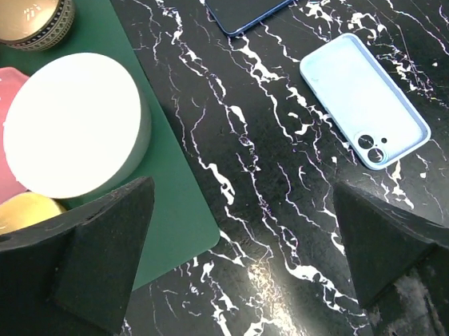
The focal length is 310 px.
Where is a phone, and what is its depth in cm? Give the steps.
Pixel: (369, 108)
Endpoints: (324, 45), (404, 156)
Apparent size = sqrt((404 - 324)^2 + (156 - 45)^2) = 137 px
Real size: about 15.1 cm
Distance from the camera = focal length * real size / apparent size = 310 * 15.1 / 137 = 34.2 cm
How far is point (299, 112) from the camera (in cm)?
35.6
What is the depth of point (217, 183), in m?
0.353
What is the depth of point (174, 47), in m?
0.403
